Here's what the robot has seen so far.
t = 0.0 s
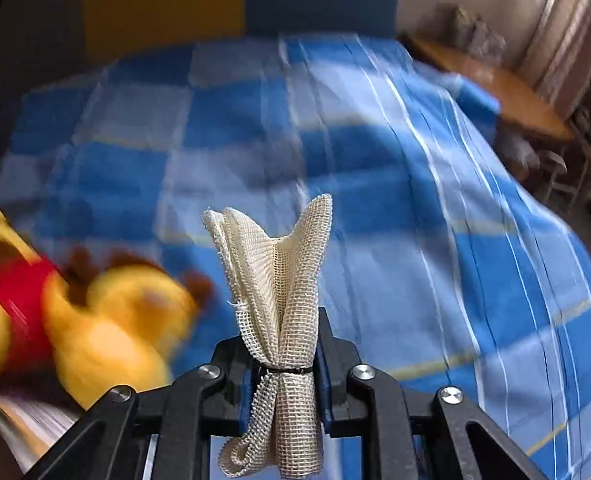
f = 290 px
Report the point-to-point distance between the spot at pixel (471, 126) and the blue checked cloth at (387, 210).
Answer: about 368 mm
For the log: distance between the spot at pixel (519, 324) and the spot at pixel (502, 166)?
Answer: about 350 mm
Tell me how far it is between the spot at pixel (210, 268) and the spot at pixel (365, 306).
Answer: about 160 mm
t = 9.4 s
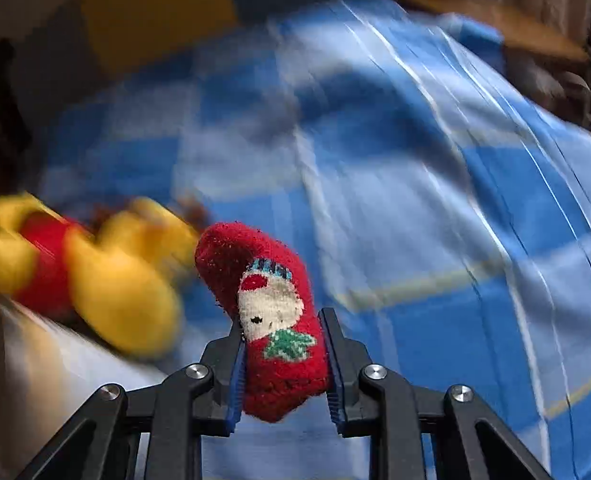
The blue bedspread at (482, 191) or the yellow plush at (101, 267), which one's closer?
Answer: the yellow plush
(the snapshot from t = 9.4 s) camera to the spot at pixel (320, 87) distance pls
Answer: about 365 mm
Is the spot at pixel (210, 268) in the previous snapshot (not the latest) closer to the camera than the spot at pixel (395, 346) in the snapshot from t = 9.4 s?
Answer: no
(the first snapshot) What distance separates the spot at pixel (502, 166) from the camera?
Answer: about 477 mm
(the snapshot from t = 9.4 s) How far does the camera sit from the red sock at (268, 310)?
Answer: about 99 mm
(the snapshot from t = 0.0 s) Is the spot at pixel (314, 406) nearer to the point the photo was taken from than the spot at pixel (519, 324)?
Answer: yes
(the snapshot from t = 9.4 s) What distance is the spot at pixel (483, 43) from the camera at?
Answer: about 462 mm
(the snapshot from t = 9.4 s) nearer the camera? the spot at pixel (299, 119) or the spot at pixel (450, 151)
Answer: the spot at pixel (450, 151)
